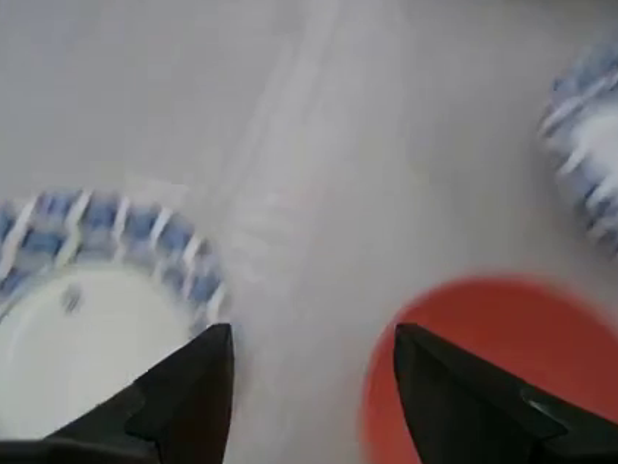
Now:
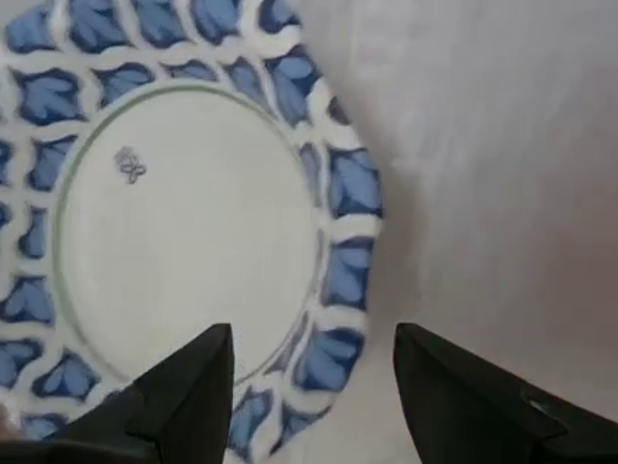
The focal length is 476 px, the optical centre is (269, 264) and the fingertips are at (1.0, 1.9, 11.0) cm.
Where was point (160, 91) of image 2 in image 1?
[111, 269]
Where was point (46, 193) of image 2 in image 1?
[2, 299]
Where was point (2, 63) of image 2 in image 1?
[24, 216]
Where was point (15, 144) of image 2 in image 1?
[2, 260]
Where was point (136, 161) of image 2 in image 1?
[76, 301]
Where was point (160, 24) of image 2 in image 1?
[137, 232]
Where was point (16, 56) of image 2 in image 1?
[37, 216]
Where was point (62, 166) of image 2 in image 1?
[22, 283]
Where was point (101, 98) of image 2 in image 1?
[72, 259]
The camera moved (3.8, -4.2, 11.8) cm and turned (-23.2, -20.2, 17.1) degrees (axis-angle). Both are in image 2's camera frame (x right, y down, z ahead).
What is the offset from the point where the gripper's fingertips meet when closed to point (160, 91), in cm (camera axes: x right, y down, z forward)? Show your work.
Same point in image 1: (111, 269)
Lens distortion: small
Without the rotation = (111, 269) rotated by (23.2, 20.2, -17.1) degrees = (259, 95)
Disparity in x = 259 - 160 = 99 px
Pixels from centre = 259 - 269 = -10 px
Depth = (focal length * move right - pixels from centre * move ahead) / disparity = (476 * 3.8 - (-10) * 11.8) / 99 = (1808.8 - (-118)) / 99 = 1926.8 / 99 = 19.5 cm
Right of the camera = (x - centre x) * depth / focal length = (160 - 269) * 19.5 / 476 = -4.5 cm
Down from the camera = (y - centre y) * depth / focal length = (91 - 264) * 19.5 / 476 = -7.1 cm
From the fingertips = (right, down, depth) - fingertips = (-4.5, -7.1, 19.5) - (1.0, 1.9, 11.0) = (-5.5, -9.0, 8.5) cm
Is that point where the fingertips would close? no
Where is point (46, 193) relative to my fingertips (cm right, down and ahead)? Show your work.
Same point in image 1: (2, 299)
Lens distortion: small
Without the rotation = (2, 299) rotated by (23.2, 20.2, -17.1) degrees = (181, 157)
Disparity in x = 181 - 46 = 135 px
Pixels from centre = 181 - 269 = -88 px
Depth = (focal length * move right - pixels from centre * move ahead) / disparity = (476 * 3.8 - (-88) * 11.8) / 135 = (1808.8 - (-1038.4)) / 135 = 2847.2 / 135 = 21.1 cm
Right of the camera = (x - centre x) * depth / focal length = (46 - 269) * 21.1 / 476 = -9.9 cm
Down from the camera = (y - centre y) * depth / focal length = (193 - 264) * 21.1 / 476 = -3.1 cm
From the fingertips = (right, down, depth) - fingertips = (-9.9, -3.1, 21.1) - (1.0, 1.9, 11.0) = (-10.9, -5.0, 10.1) cm
Is that point where the fingertips would close? no
